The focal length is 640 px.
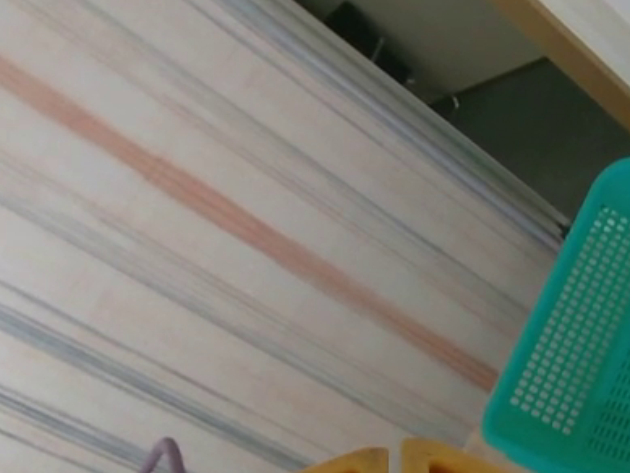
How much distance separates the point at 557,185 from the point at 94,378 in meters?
2.15

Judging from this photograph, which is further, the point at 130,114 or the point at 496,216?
the point at 496,216

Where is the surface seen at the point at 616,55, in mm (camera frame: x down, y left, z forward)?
(-196, -325, 657)

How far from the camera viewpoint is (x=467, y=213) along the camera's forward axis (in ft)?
2.97

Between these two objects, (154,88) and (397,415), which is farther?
(397,415)

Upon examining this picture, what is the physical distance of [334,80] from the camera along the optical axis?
843 millimetres

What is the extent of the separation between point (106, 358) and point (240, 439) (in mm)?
190

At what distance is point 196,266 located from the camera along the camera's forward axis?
794mm

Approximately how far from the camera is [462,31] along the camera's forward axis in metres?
3.38

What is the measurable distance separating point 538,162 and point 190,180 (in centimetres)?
224.5

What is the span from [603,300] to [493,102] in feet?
9.94

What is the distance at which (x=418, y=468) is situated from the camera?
81 mm

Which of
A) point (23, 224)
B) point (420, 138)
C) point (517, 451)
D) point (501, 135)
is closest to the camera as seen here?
point (517, 451)

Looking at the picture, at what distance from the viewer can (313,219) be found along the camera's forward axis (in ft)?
2.75

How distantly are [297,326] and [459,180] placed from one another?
31.0 cm

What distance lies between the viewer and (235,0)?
0.80 meters

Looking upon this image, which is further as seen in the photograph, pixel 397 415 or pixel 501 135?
pixel 501 135

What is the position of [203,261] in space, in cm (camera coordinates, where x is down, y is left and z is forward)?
(3.1, 13.3, 79.6)

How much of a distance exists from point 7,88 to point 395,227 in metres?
0.49

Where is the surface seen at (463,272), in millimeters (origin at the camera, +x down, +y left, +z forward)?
(53, -216, 904)

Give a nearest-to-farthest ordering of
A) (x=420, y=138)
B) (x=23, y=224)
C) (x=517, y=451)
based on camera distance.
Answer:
(x=517, y=451) < (x=23, y=224) < (x=420, y=138)

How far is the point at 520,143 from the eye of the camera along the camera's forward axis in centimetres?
296.6

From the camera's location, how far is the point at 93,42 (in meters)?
0.76
